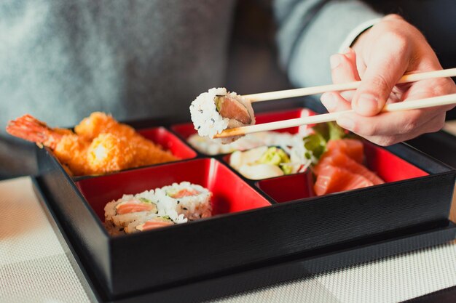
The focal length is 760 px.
Determine whether the sushi roll held by chopsticks located at (221, 112) is wider than 0.022 metres. Yes or no?
=> Yes
Determine whether the orange shrimp located at (92, 144) is wider than 0.06 metres. Yes or no?
=> No
nearer the camera? the salmon slice located at (347, 166) or the sushi roll held by chopsticks located at (221, 112)
Answer in a sentence.
=> The closer one is the sushi roll held by chopsticks.
What is the longest measurement of the red compartment located at (170, 174) (m)? Answer in a sentence.
=> It measures roughly 0.127 metres.
